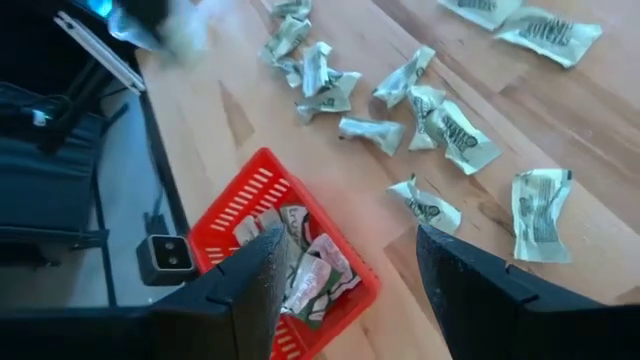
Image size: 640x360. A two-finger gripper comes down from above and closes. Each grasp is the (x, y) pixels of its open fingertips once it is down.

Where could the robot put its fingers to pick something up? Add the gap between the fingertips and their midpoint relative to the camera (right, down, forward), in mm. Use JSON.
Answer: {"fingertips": [[408, 228], [439, 182]], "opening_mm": 42, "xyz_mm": [75, 19, 246]}

